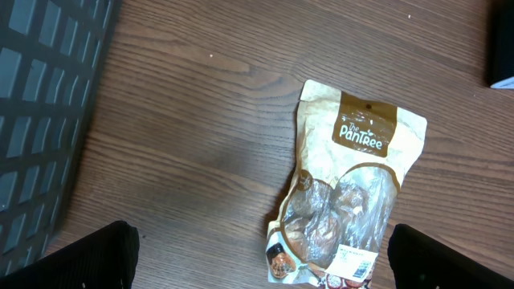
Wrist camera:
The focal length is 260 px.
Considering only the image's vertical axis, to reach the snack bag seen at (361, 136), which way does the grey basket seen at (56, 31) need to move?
down
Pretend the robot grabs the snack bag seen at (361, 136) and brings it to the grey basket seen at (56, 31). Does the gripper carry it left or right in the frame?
left
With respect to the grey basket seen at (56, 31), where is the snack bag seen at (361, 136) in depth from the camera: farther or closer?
farther
